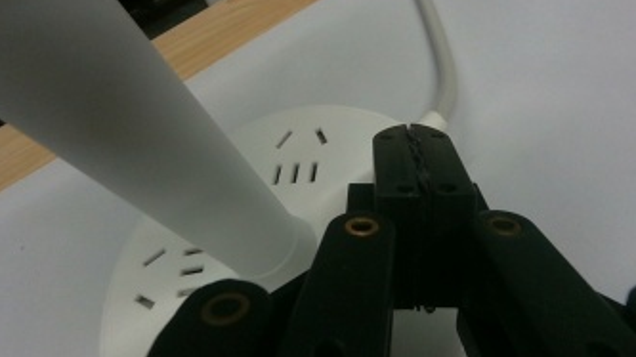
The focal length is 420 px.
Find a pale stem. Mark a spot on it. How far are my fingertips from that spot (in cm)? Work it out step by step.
Where the fingertips would meet: at (406, 170), depth ~ 11.2 cm
Pale stem: at (107, 100), depth ~ 6.0 cm
Forward = object depth - fingertip depth = 6.0 - 11.2 = -5.2 cm
Right of the fingertips ~ -4.9 cm
Down from the fingertips ~ -1.3 cm
Distance = sqrt(forward**2 + right**2 + down**2) = sqrt((-5.2)**2 + (-4.9)**2 + (-1.3)**2) = 7.3 cm
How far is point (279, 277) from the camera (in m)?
0.10
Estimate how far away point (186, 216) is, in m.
0.08
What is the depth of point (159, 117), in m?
0.07
